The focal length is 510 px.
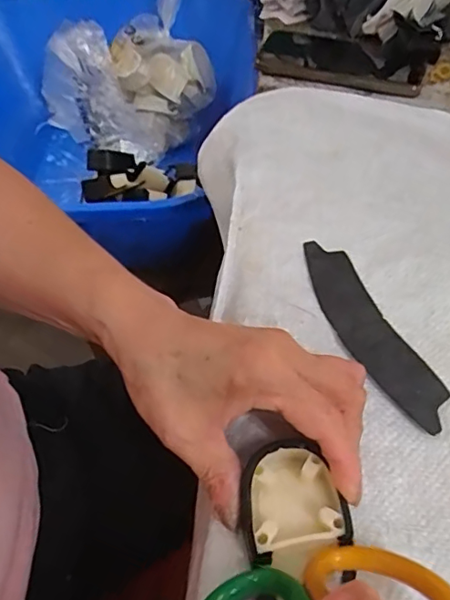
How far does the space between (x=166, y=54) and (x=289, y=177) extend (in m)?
0.519

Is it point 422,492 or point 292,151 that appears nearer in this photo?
point 422,492

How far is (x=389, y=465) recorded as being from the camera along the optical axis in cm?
24.2

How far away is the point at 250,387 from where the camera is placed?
0.698 ft

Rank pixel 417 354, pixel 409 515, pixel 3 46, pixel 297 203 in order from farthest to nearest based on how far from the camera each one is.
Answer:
pixel 3 46 → pixel 297 203 → pixel 417 354 → pixel 409 515

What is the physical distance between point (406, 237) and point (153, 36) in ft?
2.126

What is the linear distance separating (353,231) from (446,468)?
18.3cm

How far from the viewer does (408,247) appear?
34.3 cm

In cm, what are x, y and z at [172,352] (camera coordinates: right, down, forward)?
(-2.2, 2.5, 23.1)

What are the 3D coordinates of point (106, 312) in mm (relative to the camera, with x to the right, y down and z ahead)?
(-55, 7, 251)

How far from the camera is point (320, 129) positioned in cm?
43.9

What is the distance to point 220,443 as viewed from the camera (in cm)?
23.2

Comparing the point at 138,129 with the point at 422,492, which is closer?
the point at 422,492

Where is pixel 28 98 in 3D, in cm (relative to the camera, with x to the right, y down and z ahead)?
(-34.0, -34.8, 100.4)

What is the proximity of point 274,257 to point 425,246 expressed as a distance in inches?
4.13

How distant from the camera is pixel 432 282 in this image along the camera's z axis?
1.052 feet

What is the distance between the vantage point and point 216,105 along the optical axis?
84.8 cm

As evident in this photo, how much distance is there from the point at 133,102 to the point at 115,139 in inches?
2.39

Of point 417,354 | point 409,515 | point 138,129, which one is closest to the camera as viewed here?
point 409,515

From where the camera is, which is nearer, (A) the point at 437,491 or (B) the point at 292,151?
(A) the point at 437,491

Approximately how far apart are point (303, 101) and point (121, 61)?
0.479m

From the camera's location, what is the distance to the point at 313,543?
0.688ft

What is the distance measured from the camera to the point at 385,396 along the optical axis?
0.882 feet
